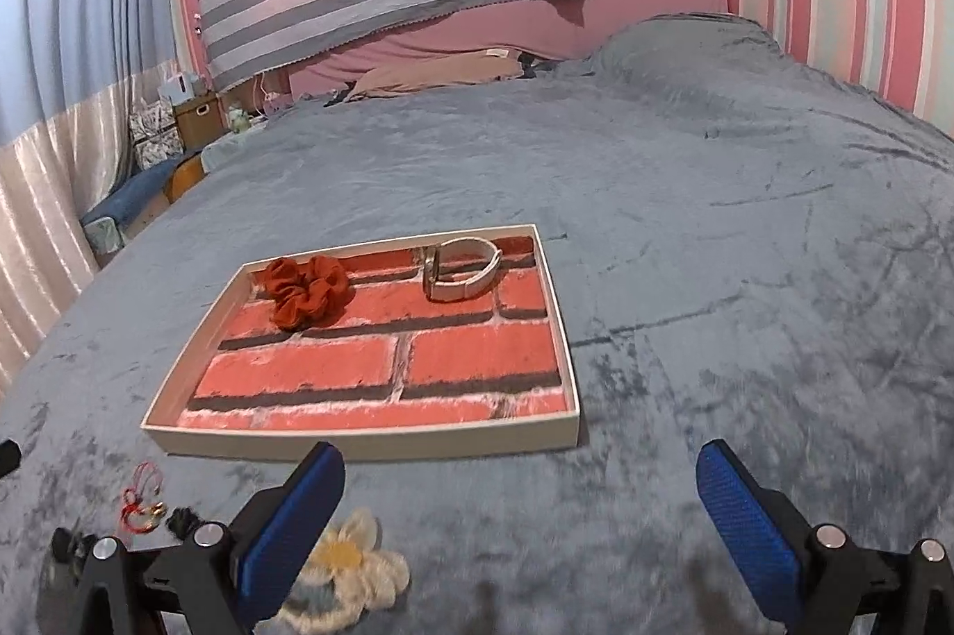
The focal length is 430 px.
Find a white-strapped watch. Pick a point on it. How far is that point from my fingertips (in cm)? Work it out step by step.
Where the fingertips would meet: pixel (519, 444), depth ≈ 12.9 cm
White-strapped watch: pixel (437, 255), depth ≈ 38.5 cm
Ahead = object depth - fingertip depth = 38.5 - 12.9 = 25.6 cm
Right of the fingertips ≈ -7.3 cm
Down from the fingertips ≈ -10.1 cm
Total distance = √(ahead² + right² + down²) = √(25.6² + (-7.3)² + (-10.1)²) = 28.5 cm
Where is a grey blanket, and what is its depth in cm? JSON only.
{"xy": [784, 267], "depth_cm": 37.1}
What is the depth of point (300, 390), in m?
0.308
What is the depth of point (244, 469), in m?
0.250
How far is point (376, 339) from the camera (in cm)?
35.1
